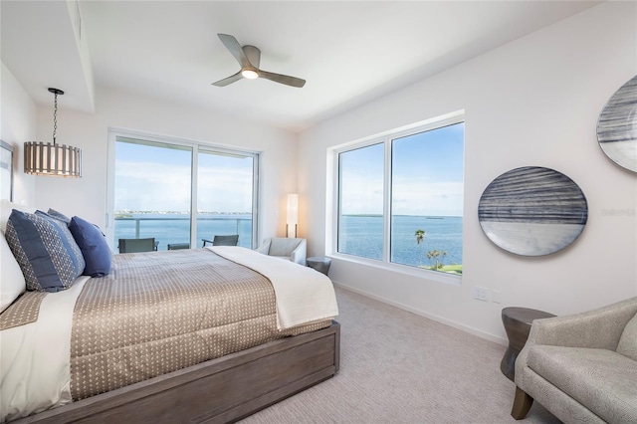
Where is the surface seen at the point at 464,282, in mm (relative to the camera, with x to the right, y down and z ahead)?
(1508, 726, 2881)

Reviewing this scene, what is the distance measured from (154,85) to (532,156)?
165 inches

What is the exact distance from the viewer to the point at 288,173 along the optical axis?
210 inches

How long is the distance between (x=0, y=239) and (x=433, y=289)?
340 cm

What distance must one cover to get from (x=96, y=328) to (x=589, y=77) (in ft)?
11.6

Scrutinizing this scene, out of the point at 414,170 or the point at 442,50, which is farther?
the point at 414,170

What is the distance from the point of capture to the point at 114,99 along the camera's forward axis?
12.1ft

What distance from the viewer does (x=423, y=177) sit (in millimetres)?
3549

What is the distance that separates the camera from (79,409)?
1149 mm

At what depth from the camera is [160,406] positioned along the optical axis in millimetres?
1343

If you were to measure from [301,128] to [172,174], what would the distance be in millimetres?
2362

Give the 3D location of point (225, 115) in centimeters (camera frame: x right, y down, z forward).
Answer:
(-153, -158, 458)

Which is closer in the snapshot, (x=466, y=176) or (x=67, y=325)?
(x=67, y=325)

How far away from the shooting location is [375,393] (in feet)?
6.07

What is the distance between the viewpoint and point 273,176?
203 inches

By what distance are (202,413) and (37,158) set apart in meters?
2.75

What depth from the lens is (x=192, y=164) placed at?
4.48m

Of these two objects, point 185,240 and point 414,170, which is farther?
point 185,240

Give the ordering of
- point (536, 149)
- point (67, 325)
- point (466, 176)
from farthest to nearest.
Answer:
point (466, 176)
point (536, 149)
point (67, 325)

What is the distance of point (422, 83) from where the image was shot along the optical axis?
325 cm

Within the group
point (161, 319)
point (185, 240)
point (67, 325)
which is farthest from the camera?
point (185, 240)

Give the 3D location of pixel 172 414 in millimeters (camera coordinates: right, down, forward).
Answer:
(-723, 1004, 1381)

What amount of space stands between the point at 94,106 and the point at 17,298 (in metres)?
3.09
